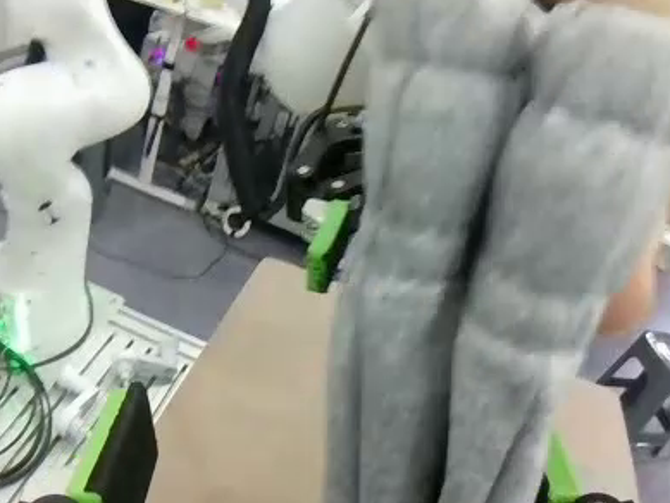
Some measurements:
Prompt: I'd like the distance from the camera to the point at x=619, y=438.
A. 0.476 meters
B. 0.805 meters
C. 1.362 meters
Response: B

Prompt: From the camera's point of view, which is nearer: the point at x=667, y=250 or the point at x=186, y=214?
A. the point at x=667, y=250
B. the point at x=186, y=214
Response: A

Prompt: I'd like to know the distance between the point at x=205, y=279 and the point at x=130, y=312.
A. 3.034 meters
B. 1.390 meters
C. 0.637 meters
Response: B

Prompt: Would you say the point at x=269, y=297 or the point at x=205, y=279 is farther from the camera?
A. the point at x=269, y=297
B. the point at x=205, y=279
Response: B

